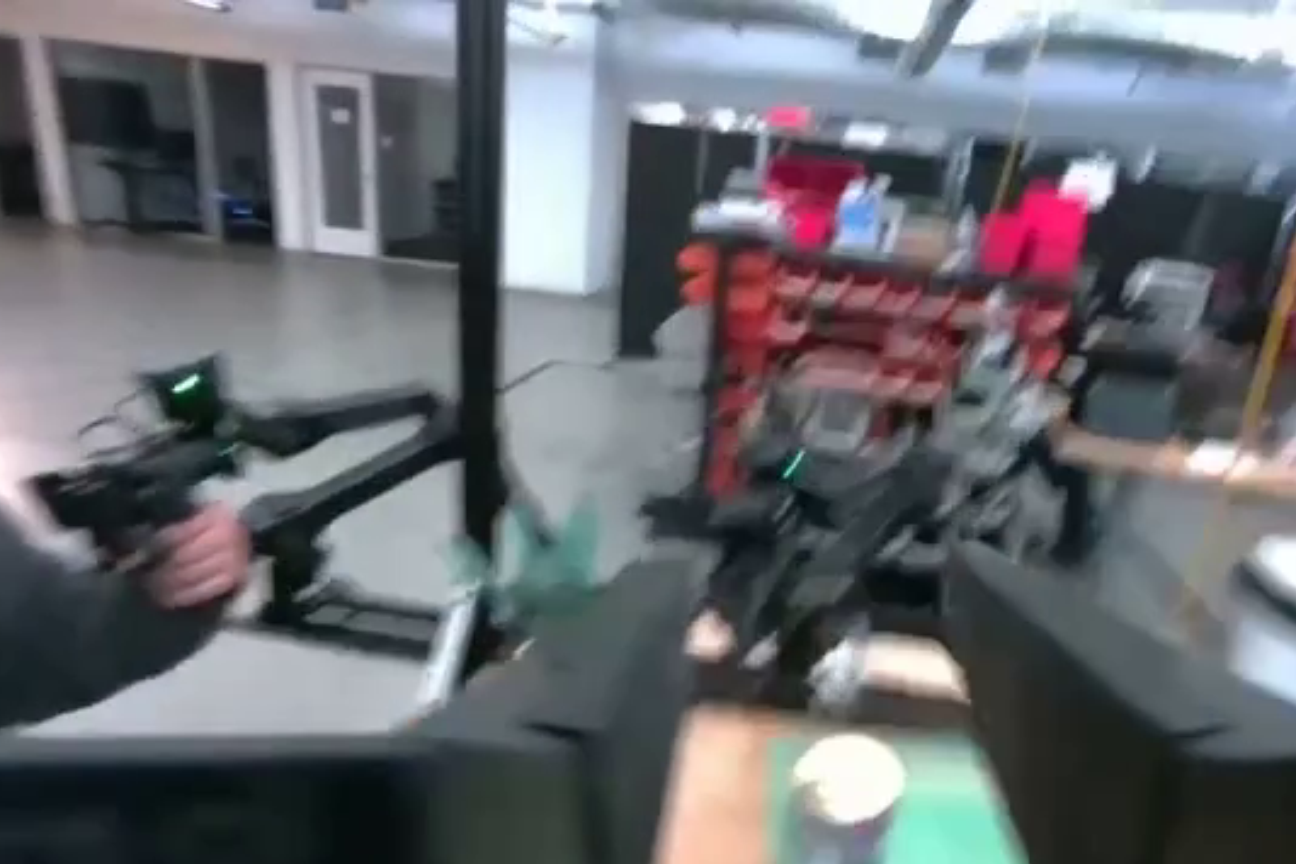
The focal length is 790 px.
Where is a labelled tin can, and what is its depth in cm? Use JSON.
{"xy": [848, 772], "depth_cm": 64.6}
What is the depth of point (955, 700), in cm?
90.9
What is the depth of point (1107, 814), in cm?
6.7
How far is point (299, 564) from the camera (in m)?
0.941
